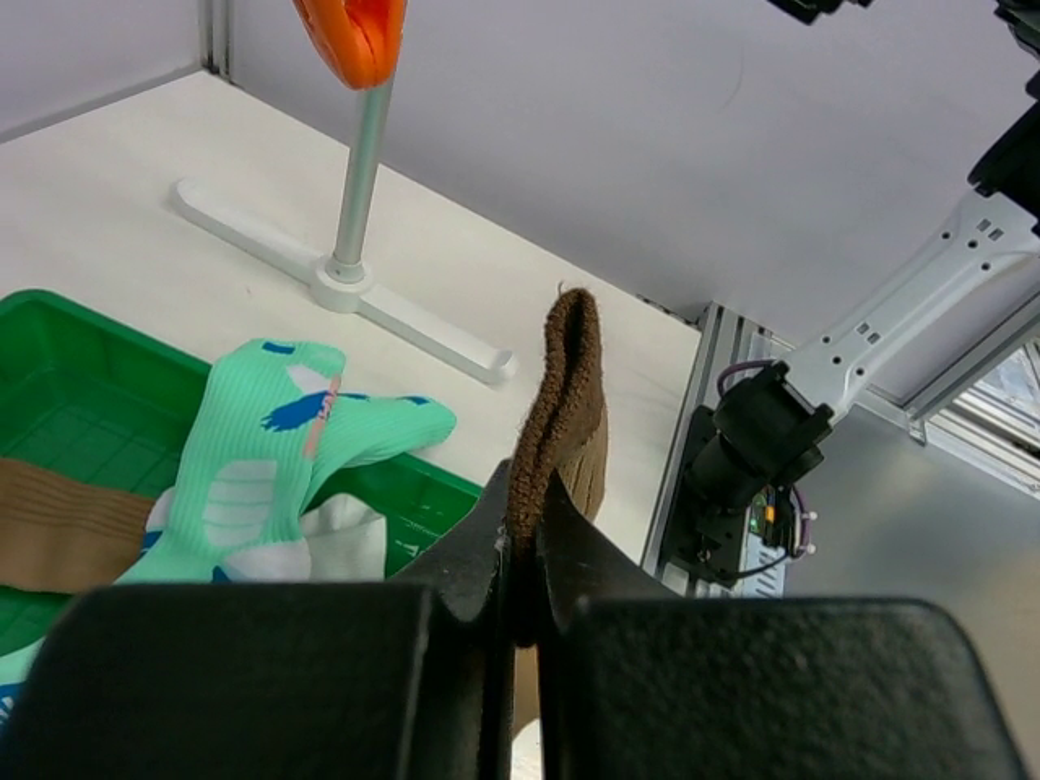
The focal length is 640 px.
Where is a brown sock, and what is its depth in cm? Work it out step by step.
Pixel: (70, 535)
Opposite edges: (47, 590), (76, 483)
Size in pixels = sqrt((76 - 47)^2 + (590 - 483)^2) = 111 px
Actual size ≈ 7.2 cm
Distance = focal length * actual size / size in pixels = 640 * 7.2 / 111 = 41.5 cm
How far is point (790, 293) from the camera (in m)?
0.788
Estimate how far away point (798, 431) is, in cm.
49.1
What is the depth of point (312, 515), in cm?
45.4
